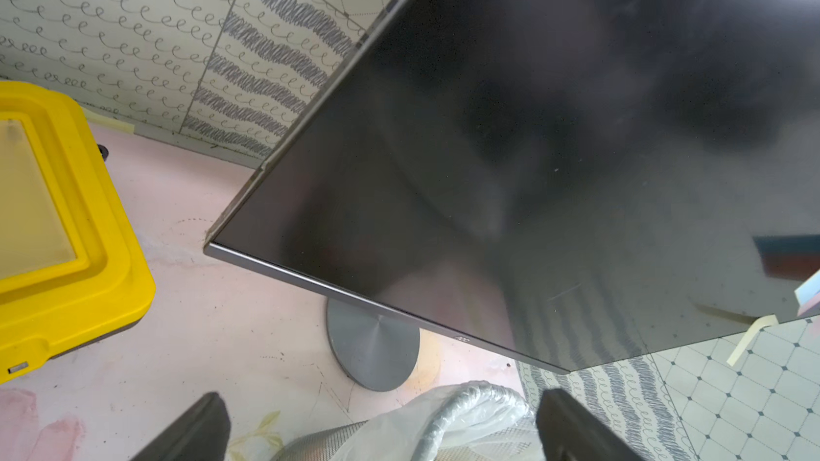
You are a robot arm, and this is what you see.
Where's the black monitor relative to you, gripper frame, all three ways? (in inches) No need to be exact.
4 inches to the right / 1 inch up / 5 inches forward
how far sideways is the yellow toolbox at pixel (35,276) from the tool tip
(in inches) No need to be exact.
8 inches to the left
What distance along the pointing axis separates the jaws from the yellow toolbox? (in inches) No need to be exact.
4 inches
